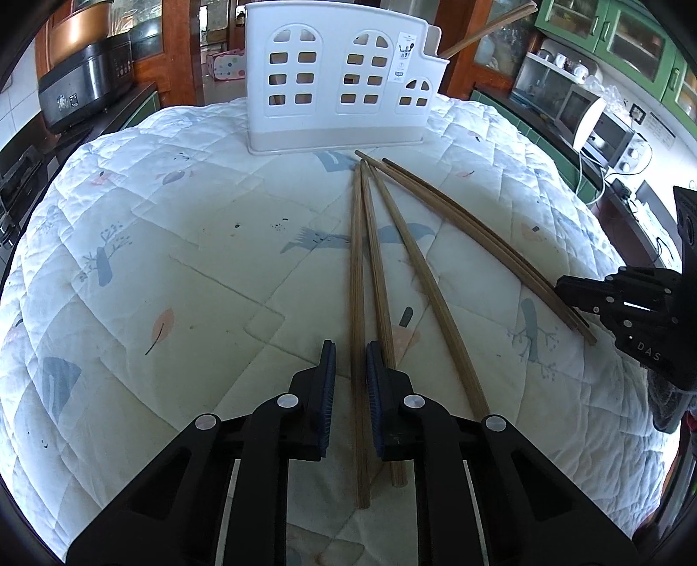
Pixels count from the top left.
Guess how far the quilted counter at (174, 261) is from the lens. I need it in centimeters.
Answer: 14.3
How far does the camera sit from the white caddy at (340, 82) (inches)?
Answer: 7.1
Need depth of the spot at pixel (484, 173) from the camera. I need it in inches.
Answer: 10.2
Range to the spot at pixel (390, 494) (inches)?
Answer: 3.6
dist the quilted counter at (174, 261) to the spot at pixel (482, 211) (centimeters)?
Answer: 24.6
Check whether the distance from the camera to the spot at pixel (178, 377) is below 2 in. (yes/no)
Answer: No.
